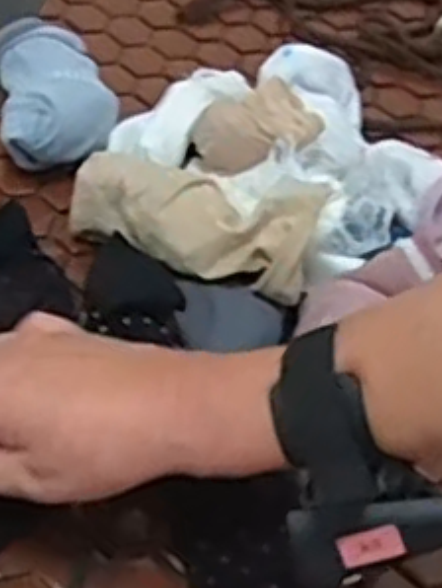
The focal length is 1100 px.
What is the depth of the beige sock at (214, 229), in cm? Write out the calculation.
Opposite edges: (74, 182), (315, 249)
Physical span ≈ 13.6 cm
Apparent span = √((315 - 74)² + (249 - 182)²) = 250 px
Distance = focal length · physical span / apparent span = 1100 · 13.6 / 250 = 59.8 cm
